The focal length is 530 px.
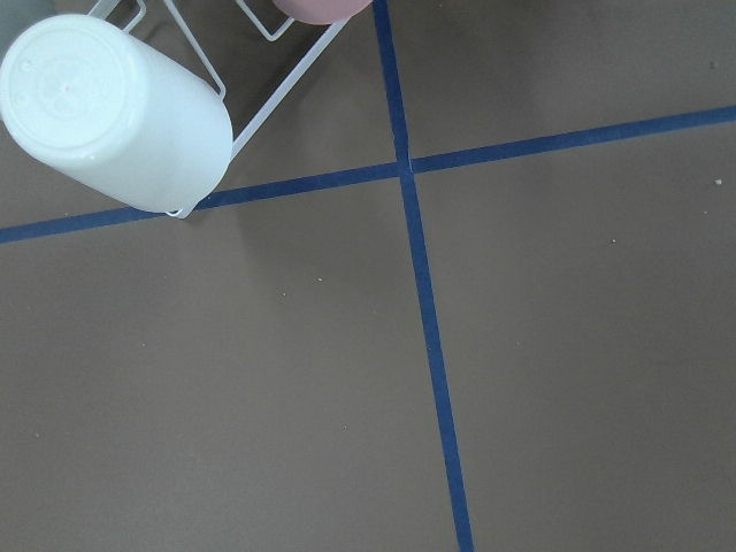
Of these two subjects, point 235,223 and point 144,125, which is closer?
point 144,125

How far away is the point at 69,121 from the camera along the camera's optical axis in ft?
0.643

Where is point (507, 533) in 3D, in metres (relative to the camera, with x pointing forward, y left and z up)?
(0.353, -0.092, -0.168)

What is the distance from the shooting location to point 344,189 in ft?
1.161

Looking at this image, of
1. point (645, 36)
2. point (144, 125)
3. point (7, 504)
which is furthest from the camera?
point (7, 504)

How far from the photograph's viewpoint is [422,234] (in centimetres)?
35.2

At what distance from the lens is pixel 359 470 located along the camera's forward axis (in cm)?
35.7

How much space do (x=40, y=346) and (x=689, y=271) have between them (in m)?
0.435

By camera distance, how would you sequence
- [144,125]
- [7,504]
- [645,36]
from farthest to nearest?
[7,504], [645,36], [144,125]

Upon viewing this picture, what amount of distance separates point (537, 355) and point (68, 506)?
0.334m

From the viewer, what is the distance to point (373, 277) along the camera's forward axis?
0.354m

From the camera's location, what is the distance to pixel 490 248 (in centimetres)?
35.1

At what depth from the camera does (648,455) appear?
0.349 meters

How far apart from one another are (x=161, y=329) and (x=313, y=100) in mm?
184

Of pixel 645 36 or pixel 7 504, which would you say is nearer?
pixel 645 36

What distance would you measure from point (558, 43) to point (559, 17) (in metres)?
0.016

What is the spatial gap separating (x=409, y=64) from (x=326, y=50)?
0.184 ft

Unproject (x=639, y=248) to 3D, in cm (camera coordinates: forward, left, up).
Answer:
(34.6, -17.6, 2.0)

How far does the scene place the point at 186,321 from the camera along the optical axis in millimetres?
360

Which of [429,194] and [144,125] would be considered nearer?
[144,125]

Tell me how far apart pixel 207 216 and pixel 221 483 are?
18.0 cm

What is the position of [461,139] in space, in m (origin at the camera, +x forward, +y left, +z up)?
(0.350, -0.061, 0.091)

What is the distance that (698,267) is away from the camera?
345mm
